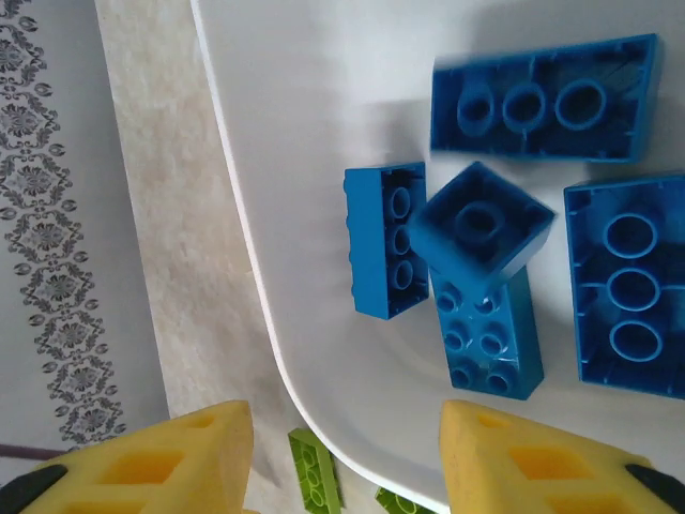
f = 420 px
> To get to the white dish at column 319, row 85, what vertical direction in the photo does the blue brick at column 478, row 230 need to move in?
up
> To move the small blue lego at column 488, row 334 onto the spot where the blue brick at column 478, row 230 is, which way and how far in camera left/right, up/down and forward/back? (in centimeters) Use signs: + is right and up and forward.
[-1.2, 3.7, -2.6]
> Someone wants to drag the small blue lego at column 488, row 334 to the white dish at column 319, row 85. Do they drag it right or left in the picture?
left
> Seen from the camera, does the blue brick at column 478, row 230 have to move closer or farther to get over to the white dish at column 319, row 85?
farther
